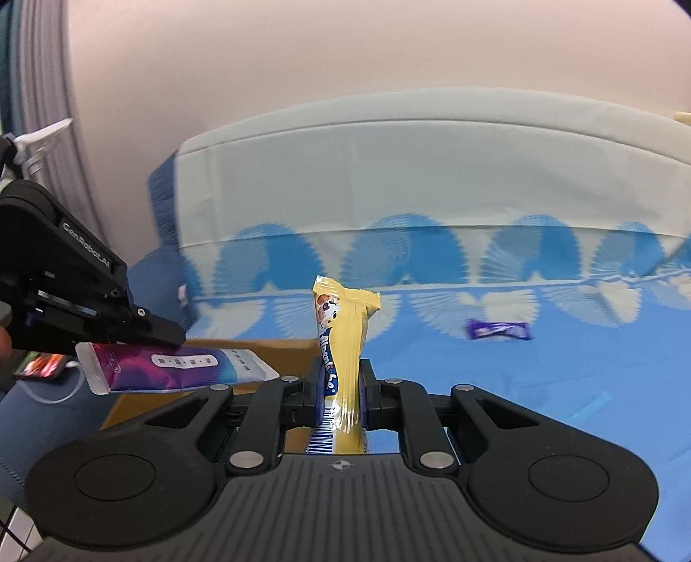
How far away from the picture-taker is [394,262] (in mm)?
667

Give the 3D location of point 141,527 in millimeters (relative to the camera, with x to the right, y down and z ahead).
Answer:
(-32, 37, 33)

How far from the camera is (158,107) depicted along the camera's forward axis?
2.336 feet

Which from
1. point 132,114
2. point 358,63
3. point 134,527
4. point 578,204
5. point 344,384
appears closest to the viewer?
point 134,527

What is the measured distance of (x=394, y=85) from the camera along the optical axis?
638 mm

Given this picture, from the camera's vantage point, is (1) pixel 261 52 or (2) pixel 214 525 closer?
(2) pixel 214 525

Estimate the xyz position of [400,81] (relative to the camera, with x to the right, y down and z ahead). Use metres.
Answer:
(0.133, -0.484, 0.630)

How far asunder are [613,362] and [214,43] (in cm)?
113.6

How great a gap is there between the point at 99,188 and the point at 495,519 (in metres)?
1.281

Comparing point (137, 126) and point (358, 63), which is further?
point (137, 126)

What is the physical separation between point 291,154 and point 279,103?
0.671 ft

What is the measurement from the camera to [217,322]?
2.318 feet

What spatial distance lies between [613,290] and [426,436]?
0.760m

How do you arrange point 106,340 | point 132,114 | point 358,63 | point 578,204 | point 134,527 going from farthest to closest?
point 132,114 > point 358,63 > point 578,204 > point 106,340 > point 134,527

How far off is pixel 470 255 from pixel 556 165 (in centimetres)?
28.6

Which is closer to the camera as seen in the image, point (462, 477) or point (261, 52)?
point (462, 477)

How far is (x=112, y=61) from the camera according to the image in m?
0.619

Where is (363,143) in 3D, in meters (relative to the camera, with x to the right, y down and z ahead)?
(0.040, -0.287, 0.590)

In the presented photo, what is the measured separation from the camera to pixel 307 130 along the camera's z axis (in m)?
0.594

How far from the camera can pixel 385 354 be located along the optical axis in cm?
55.0

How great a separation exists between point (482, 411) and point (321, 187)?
1.997 feet

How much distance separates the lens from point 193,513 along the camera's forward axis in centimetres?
3.9

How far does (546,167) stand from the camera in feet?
1.798
